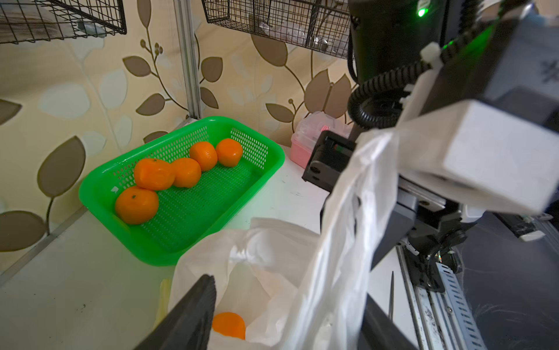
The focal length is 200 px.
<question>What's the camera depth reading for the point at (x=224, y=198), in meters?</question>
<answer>around 0.493m</answer>
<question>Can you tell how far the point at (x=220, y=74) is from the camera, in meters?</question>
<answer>around 0.674m</answer>
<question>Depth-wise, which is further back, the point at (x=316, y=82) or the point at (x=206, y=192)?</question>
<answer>the point at (x=316, y=82)</answer>
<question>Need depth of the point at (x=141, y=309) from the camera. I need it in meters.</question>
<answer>around 0.317m</answer>
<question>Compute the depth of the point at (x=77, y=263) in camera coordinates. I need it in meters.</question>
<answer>around 0.345m</answer>
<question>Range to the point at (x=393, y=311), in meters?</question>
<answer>around 0.381m</answer>
